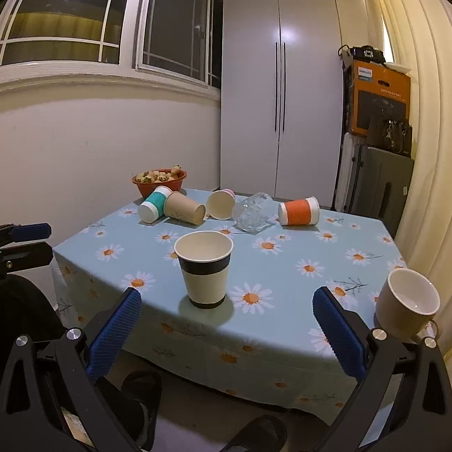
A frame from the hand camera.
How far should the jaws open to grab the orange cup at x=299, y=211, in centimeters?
About 6.3 cm
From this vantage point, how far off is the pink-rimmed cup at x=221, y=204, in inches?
About 20.9 in
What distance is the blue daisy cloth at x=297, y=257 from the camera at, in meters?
About 0.397 m
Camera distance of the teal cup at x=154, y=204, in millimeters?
About 509 mm
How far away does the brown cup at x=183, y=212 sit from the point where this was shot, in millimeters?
About 499 mm
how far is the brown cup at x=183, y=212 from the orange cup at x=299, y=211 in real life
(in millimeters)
About 274 mm
